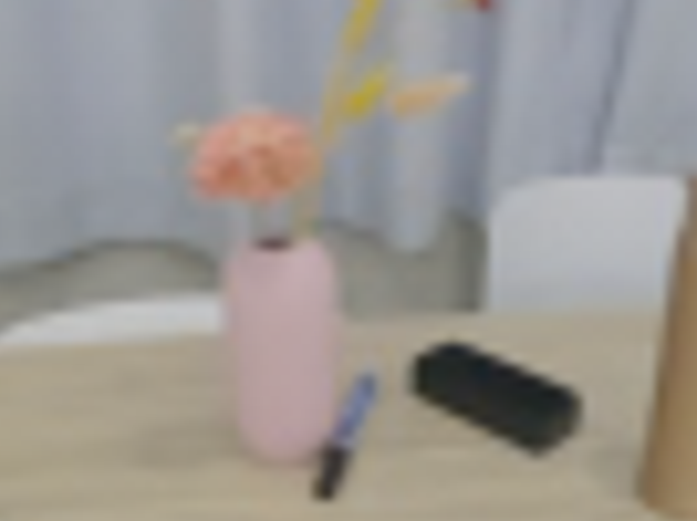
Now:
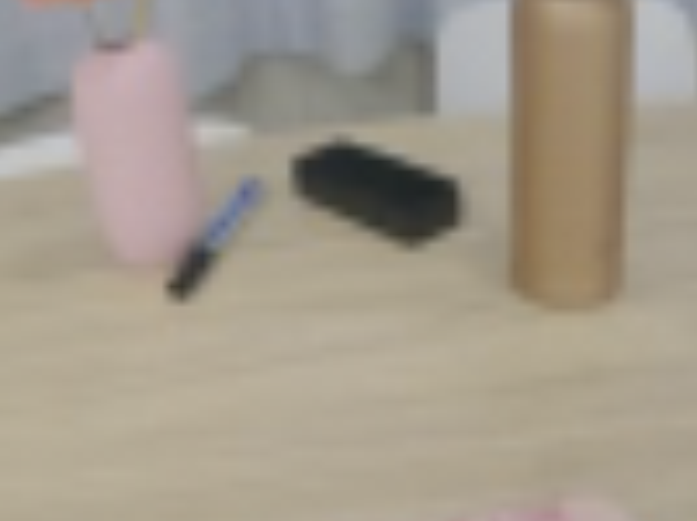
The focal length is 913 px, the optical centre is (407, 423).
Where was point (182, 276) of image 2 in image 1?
[325, 476]
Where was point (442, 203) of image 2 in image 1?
[562, 412]
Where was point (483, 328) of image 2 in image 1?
out of view
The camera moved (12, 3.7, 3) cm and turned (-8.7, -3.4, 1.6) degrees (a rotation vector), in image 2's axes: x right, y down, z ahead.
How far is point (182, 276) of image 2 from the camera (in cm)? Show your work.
Same point in image 1: (325, 476)
Lens distortion: too large to triangulate
Depth by eye ~ 54.3 cm
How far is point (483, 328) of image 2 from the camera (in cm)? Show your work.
Same point in image 1: out of view, so can't triangulate
Depth by eye ~ 50.3 cm
